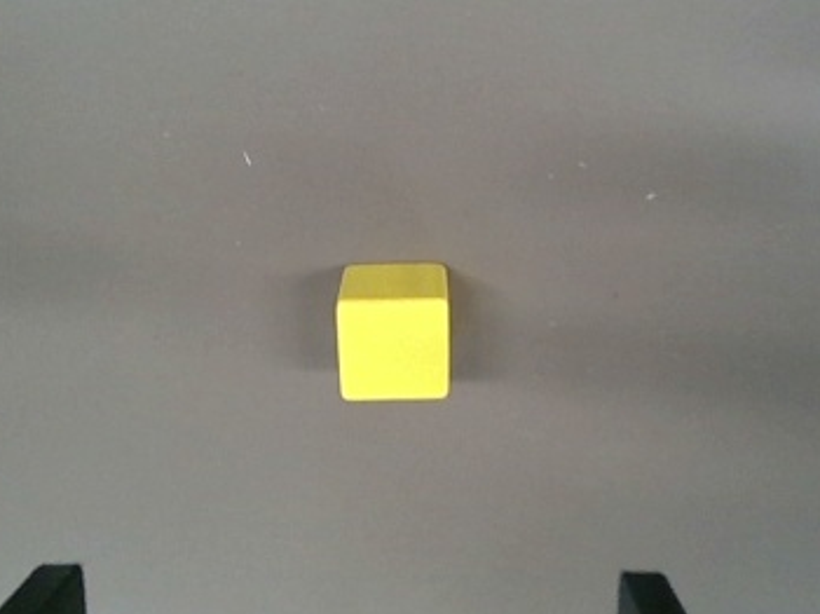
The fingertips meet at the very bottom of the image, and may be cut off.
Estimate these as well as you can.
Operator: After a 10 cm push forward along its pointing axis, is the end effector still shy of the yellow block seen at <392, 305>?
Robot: Yes.
